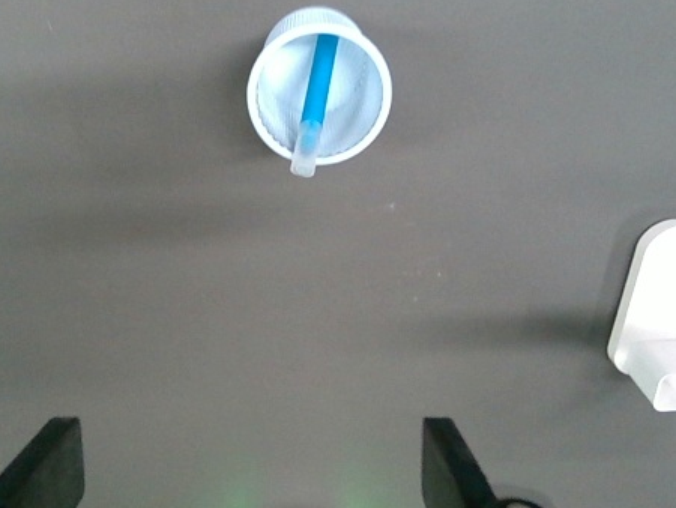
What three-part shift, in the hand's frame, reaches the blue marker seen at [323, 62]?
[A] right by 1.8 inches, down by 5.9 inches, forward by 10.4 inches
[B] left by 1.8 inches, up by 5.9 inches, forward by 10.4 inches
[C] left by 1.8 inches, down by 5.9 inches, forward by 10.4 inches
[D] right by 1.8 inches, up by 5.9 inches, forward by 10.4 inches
D
